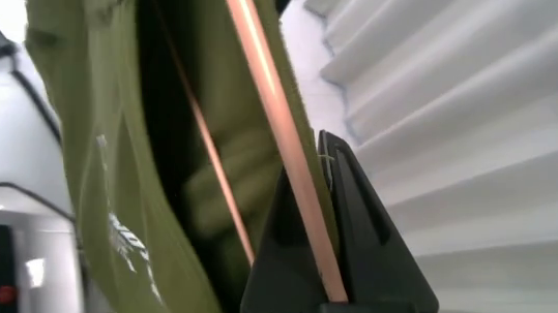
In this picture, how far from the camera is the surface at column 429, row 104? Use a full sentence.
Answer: By my estimate, the surface at column 429, row 104 is 110.8 centimetres from the camera.
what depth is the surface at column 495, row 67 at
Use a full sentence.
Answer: The camera is separated from the surface at column 495, row 67 by 90.8 centimetres.
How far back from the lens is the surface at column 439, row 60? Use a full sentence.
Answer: The surface at column 439, row 60 appears at a camera distance of 107.1 centimetres.
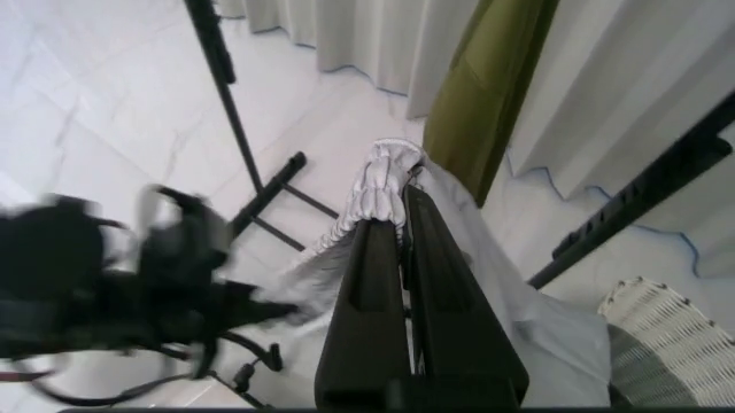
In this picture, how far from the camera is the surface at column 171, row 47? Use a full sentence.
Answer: By my estimate, the surface at column 171, row 47 is 150.6 centimetres from the camera.
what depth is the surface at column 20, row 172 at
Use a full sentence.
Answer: The camera is separated from the surface at column 20, row 172 by 117.0 centimetres.
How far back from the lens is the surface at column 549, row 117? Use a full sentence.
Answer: The surface at column 549, row 117 appears at a camera distance of 103.3 centimetres.
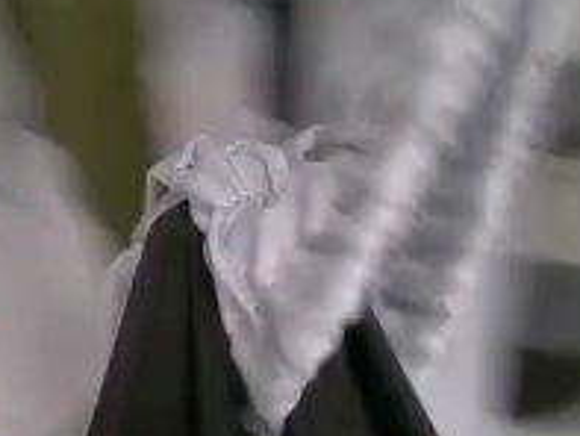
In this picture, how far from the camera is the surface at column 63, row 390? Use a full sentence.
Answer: By my estimate, the surface at column 63, row 390 is 123.3 centimetres from the camera.
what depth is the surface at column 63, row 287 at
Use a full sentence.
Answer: The camera is separated from the surface at column 63, row 287 by 134.3 centimetres.
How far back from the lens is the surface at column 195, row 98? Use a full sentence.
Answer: The surface at column 195, row 98 appears at a camera distance of 159.7 centimetres.
